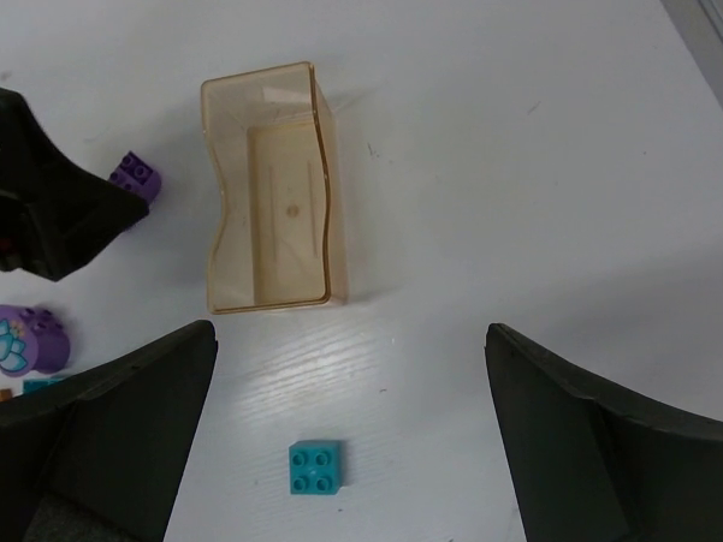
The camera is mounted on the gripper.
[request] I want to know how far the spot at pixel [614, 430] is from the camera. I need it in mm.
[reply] 72
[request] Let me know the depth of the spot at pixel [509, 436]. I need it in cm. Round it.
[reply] 12
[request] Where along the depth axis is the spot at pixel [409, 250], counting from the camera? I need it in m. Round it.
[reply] 0.34
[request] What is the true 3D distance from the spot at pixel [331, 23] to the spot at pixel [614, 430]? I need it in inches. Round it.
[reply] 15
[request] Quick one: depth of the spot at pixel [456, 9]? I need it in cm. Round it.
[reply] 36
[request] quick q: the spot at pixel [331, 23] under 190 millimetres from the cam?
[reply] No
